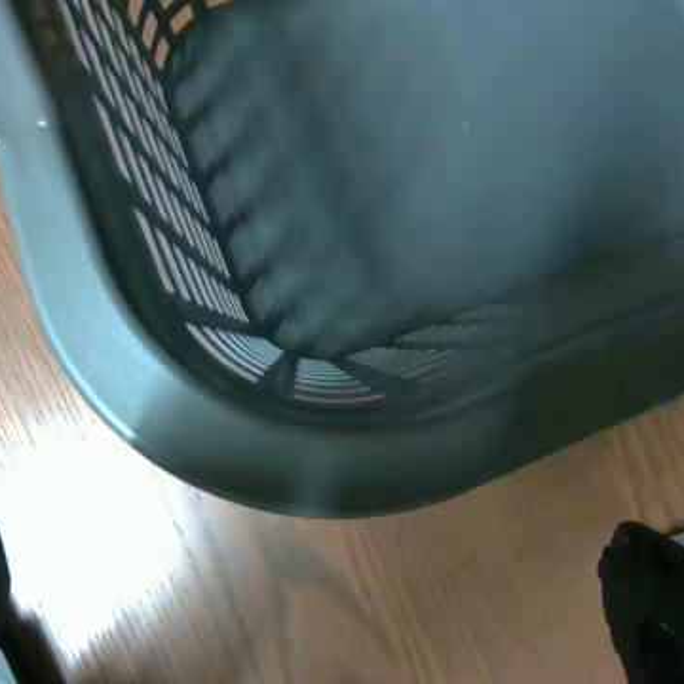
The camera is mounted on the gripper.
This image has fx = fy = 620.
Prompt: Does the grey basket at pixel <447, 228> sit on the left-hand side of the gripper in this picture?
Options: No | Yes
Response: No

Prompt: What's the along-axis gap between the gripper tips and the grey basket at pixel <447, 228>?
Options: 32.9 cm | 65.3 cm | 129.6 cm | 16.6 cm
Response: 32.9 cm

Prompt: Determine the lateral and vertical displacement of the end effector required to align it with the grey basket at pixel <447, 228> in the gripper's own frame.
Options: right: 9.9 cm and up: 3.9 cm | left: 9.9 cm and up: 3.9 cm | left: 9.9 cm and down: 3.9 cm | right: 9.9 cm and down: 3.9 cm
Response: right: 9.9 cm and down: 3.9 cm

